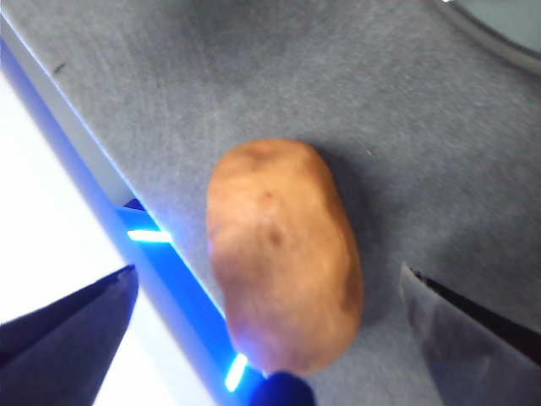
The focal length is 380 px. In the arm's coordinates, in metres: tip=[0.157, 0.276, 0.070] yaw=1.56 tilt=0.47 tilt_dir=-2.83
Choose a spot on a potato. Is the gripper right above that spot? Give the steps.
Potato: at (286, 264)
Going straight down, the gripper lands at: (285, 286)
Gap right in the picture ≈ 0.000 m
Gap up in the picture ≈ 0.008 m
Picture right, in the arm's axes = (cos(yaw), sin(yaw)) = (cos(1.56), sin(1.56)) = (0.011, 1.000)
Picture up, in the arm's axes = (-sin(yaw), cos(yaw)) = (-1.000, 0.011)
Move = gap right × picture right + gap up × picture up = 0.000 × (0.011, 1.000) + 0.008 × (-1.000, 0.011) = (-0.008, 0.000) m
New position = tip + move = (0.157, 0.276) + (-0.008, 0.000) = (0.149, 0.276) m
Length of the move = √((-0.008)² + 0.000²) = 0.008 m
Lined up (within 0.02 m)? 0.008 < 0.02, so yes
